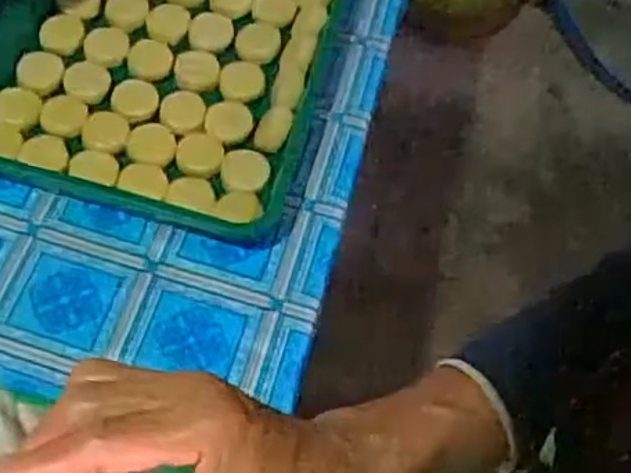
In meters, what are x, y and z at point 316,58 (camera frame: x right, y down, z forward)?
(-0.001, -0.151, 0.729)

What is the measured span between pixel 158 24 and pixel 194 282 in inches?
9.81

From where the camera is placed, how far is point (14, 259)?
624 millimetres

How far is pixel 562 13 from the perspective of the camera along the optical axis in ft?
5.940

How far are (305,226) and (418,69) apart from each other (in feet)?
3.574

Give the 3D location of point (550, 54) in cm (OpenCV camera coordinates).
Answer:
(46.5, -36.8, 179.4)

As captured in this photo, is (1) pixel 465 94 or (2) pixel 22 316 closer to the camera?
(2) pixel 22 316

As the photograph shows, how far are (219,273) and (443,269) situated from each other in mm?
986

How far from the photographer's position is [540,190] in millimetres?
1688

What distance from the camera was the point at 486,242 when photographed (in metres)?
1.621

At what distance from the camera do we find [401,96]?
168.0 centimetres

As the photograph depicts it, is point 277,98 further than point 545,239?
No

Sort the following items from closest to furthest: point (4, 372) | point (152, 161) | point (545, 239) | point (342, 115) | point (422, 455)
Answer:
point (422, 455) < point (4, 372) < point (152, 161) < point (342, 115) < point (545, 239)

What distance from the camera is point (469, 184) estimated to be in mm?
1666

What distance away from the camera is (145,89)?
705mm

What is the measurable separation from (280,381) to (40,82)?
1.060 feet

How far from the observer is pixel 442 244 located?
1.611m

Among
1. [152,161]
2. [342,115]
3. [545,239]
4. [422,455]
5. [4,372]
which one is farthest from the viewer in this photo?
[545,239]

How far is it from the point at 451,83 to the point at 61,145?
1178 millimetres

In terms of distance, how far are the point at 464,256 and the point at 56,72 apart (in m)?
1.044

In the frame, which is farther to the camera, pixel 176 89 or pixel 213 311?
pixel 176 89

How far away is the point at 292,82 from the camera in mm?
710

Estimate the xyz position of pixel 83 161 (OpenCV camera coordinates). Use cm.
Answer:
(-18.5, -6.0, 65.8)
